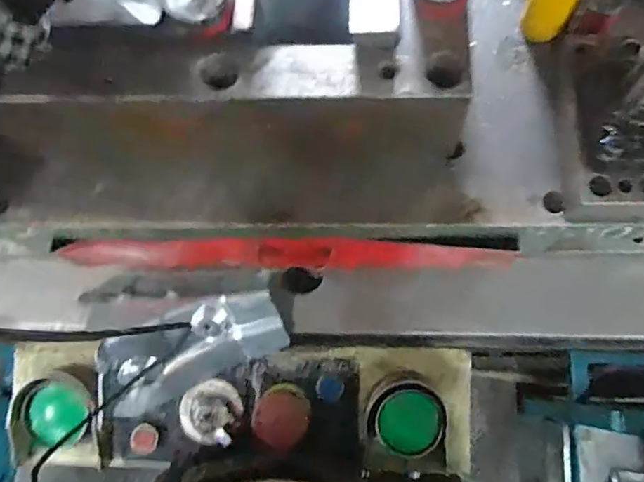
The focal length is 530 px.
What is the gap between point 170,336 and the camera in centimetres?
57.3

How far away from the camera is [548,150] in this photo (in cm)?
45.4

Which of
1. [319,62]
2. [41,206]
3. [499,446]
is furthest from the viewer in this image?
[499,446]

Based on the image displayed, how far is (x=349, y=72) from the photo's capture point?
1.252 feet

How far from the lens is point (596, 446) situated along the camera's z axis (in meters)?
0.894

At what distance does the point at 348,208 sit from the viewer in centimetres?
46.2

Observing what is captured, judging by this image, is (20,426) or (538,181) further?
(20,426)

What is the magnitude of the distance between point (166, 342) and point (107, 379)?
64mm

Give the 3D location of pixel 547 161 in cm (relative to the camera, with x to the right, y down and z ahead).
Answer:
(19.8, -7.0, 45.2)

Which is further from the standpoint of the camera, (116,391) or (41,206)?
(116,391)

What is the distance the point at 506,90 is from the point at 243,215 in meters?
0.262

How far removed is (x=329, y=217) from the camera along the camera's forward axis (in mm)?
461

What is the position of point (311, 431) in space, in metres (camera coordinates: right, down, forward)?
(-0.010, 0.201, 0.566)

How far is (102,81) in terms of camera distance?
0.417 meters

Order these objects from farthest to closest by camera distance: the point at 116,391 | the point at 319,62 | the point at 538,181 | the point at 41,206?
the point at 116,391, the point at 41,206, the point at 538,181, the point at 319,62

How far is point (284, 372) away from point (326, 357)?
0.158ft

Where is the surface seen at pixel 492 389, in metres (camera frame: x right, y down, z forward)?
(0.403, 0.350, 1.224)

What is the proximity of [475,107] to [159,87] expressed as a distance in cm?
26.3

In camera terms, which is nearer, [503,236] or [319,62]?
[319,62]

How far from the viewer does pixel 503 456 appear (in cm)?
120.0

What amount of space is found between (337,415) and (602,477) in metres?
0.599

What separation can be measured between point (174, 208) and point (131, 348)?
0.558 ft

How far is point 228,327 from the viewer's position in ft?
1.886
